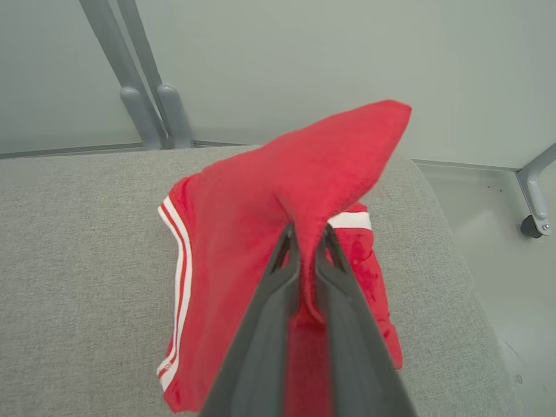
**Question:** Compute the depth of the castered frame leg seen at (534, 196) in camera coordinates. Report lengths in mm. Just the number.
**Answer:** 687

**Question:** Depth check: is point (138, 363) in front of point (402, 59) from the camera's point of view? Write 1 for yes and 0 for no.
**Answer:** 1

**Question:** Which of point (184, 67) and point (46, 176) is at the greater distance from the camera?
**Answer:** point (184, 67)

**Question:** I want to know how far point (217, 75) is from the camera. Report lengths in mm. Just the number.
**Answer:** 555

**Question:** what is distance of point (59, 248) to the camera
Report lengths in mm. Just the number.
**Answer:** 281

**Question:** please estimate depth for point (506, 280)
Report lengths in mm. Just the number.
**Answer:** 623

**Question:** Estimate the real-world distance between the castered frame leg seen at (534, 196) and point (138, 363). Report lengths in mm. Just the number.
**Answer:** 914

